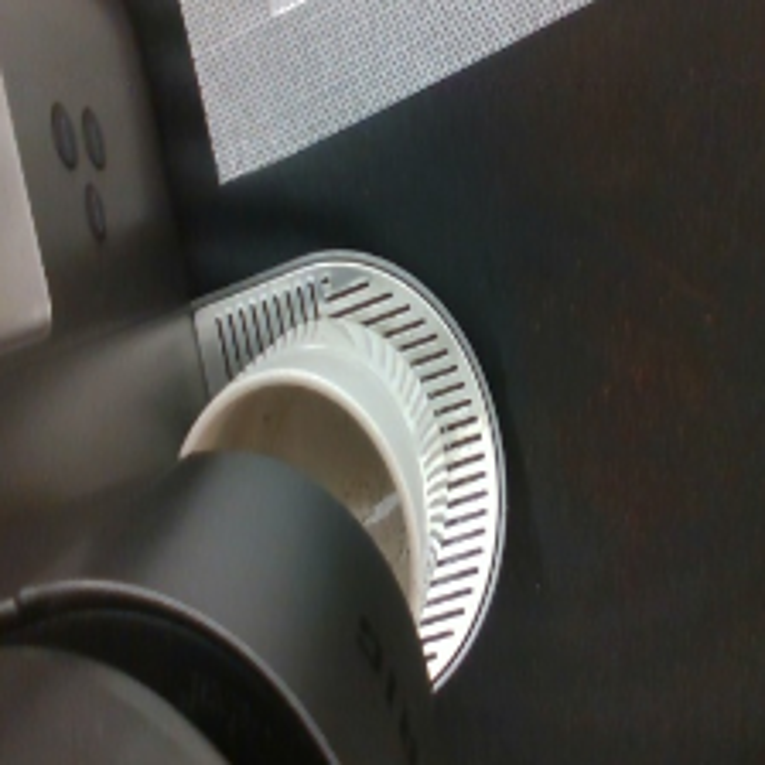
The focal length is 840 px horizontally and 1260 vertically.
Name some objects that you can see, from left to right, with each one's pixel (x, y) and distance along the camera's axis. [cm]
black coffee machine: [155, 606], 13.5 cm
gray woven placemat: [278, 76], 39.4 cm
white cup: [336, 401], 29.2 cm

